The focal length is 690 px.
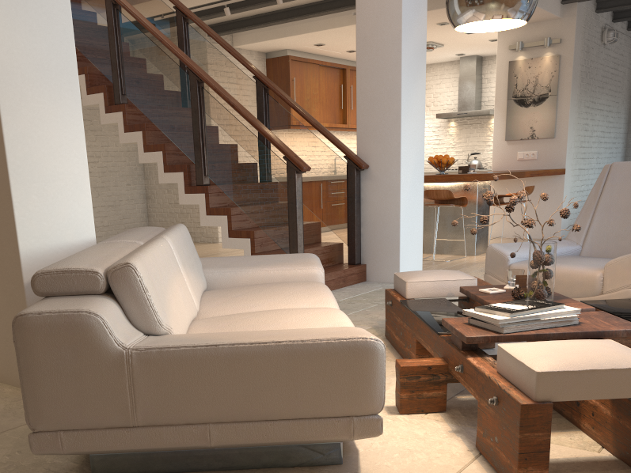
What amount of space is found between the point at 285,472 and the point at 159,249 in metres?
1.04

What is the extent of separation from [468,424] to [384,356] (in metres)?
0.85

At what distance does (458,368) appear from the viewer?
2.66 m

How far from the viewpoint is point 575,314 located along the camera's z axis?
2.79 metres

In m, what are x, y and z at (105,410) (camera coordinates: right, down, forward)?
(-0.64, 0.52, 2.01)

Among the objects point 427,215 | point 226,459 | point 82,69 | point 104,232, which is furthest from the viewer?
point 104,232

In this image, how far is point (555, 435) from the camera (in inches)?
103

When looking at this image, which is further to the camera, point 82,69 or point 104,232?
point 104,232

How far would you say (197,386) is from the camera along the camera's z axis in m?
2.03

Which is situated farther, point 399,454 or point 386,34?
point 386,34

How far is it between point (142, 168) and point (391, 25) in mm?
6250

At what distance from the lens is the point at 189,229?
1095 centimetres

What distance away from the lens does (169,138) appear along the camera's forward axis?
6.47 meters

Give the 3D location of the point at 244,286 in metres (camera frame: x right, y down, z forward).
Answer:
(-0.39, 0.27, 3.73)

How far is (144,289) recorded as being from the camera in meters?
2.26

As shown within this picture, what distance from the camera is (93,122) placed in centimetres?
1060

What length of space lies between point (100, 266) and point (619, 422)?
1.85m

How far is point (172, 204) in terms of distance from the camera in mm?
11111

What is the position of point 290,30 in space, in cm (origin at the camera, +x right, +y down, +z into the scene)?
(-37, -279, 1021)

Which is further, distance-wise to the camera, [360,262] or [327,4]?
[327,4]

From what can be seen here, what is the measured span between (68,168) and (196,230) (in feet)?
24.4

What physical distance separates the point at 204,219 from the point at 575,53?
5729mm

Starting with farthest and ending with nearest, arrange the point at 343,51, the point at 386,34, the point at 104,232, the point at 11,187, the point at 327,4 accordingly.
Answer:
the point at 343,51 > the point at 104,232 > the point at 327,4 > the point at 386,34 > the point at 11,187
